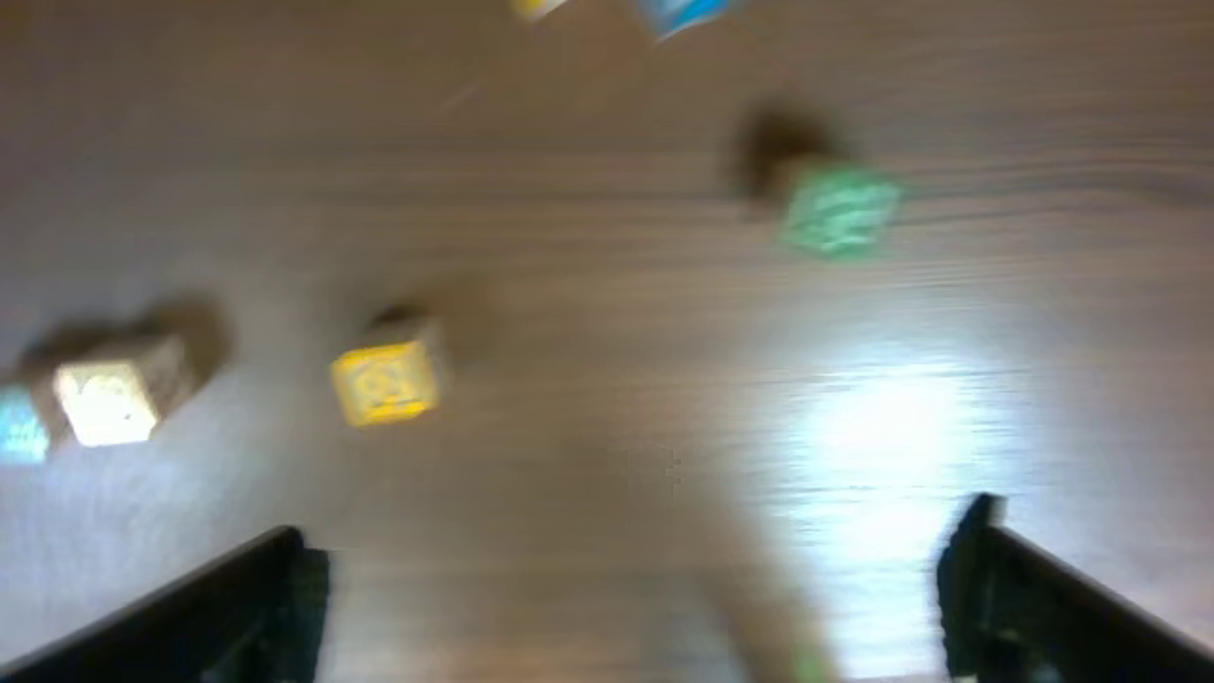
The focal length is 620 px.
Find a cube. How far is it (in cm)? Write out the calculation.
Pixel: (120, 387)
Endpoints: (108, 343), (149, 435)
Size in the image = sqrt((149 - 108)**2 + (435 - 343)**2) = 101 px
Real size ~ 4.4 cm
Distance = focal length * real size / size in the image = 620 * 4.4 / 101 = 27.0 cm
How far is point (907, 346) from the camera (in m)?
0.279
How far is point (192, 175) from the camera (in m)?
0.244
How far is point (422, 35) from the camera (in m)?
0.226
